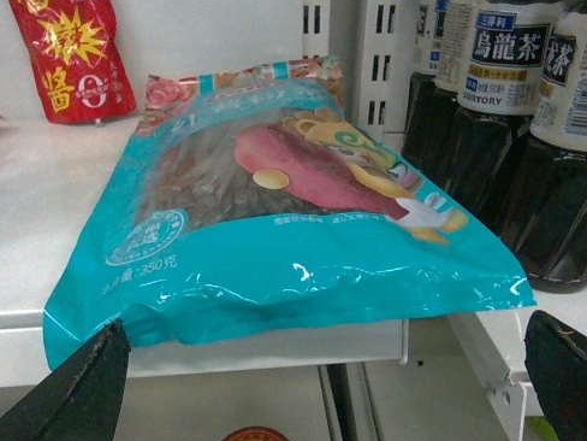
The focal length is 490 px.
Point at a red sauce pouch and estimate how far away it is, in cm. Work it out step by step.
Pixel: (65, 37)
Edge pixels: (24, 43), (114, 12)
Span in pixels = √((114 - 24)² + (43 - 12)²) = 95 px
Physical span ≈ 9.1 cm
Depth = focal length × physical span / span in pixels = 490 × 9.1 / 95 = 46.9 cm
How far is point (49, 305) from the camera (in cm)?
20.6
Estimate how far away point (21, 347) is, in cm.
23.7
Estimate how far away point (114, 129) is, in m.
0.475
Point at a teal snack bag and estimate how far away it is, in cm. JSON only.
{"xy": [270, 222], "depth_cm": 22.5}
